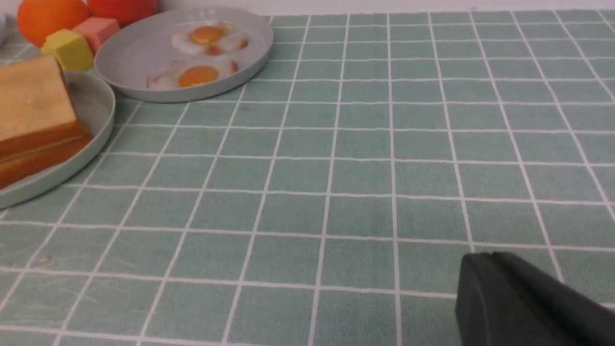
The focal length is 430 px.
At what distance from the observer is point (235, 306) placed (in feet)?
0.859

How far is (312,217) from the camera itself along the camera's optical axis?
0.310 m

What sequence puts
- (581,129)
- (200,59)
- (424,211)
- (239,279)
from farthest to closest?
1. (200,59)
2. (581,129)
3. (424,211)
4. (239,279)

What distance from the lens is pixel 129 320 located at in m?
0.260

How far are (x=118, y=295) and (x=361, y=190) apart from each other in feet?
0.583

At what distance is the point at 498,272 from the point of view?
9.8 cm

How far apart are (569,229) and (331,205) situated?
15.9cm

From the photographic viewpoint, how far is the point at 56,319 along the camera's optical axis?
0.262m

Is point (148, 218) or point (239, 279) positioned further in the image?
point (148, 218)

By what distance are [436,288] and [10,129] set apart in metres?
0.334

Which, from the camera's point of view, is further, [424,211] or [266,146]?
[266,146]

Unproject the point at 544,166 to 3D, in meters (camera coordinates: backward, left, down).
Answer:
(-0.333, -0.173, -0.011)

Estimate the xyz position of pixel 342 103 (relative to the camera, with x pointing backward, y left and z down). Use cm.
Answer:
(-41.2, -2.5, -7.4)

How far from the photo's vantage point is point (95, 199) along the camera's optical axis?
336 millimetres

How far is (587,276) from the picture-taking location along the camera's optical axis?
263 millimetres

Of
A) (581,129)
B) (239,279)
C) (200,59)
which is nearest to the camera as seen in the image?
(239,279)

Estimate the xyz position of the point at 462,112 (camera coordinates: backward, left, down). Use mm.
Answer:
(-389, -130, -61)

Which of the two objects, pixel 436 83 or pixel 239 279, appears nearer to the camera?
pixel 239 279

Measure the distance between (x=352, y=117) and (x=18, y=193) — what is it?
27.3 centimetres

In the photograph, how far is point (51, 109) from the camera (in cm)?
35.5

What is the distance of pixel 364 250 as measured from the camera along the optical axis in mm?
286

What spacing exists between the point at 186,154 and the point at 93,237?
10.0cm

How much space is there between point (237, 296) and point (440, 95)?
266 mm
